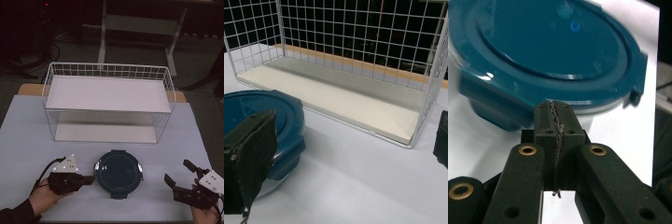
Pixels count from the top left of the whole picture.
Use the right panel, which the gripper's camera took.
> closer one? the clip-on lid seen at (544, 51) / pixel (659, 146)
The clip-on lid seen at (544, 51)
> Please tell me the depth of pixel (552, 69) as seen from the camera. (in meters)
0.134 m
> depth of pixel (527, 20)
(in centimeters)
15.4 cm
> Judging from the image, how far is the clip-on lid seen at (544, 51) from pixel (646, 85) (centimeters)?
17.1 cm
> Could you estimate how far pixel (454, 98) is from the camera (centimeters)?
16.9 cm
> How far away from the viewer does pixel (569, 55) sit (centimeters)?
14.8 cm
